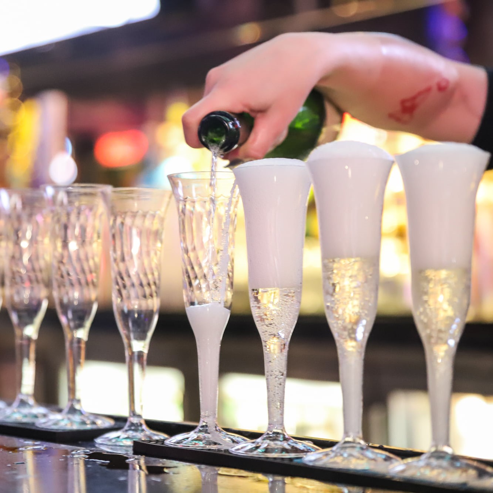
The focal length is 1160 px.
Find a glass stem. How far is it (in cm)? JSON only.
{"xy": [439, 395], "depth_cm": 66.0}
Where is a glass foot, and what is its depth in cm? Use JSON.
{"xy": [353, 457], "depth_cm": 68.0}
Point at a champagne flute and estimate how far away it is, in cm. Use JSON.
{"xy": [350, 279], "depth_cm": 68.4}
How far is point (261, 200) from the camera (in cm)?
72.8
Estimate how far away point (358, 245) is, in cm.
68.1
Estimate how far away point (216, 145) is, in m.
0.826
